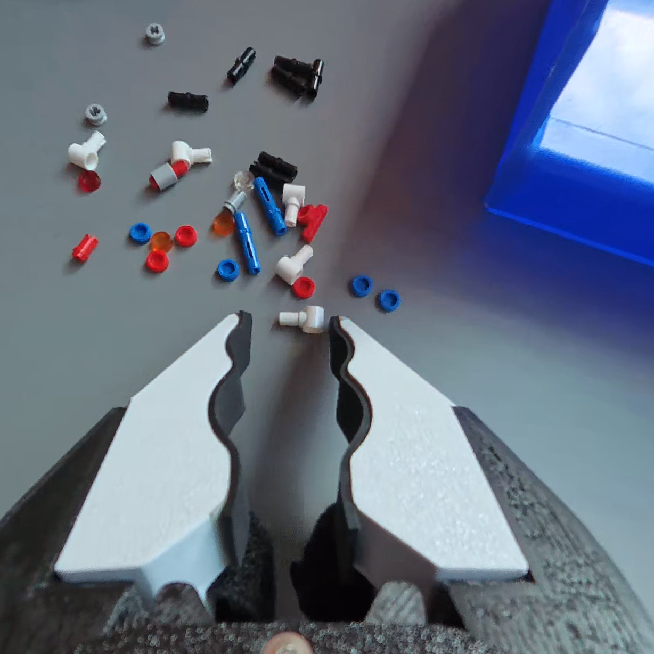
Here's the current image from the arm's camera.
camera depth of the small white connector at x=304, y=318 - 0.155 m
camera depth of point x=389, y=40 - 0.205 m
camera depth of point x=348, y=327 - 0.126 m
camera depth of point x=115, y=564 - 0.058 m
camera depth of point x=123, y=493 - 0.069 m
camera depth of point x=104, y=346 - 0.148 m
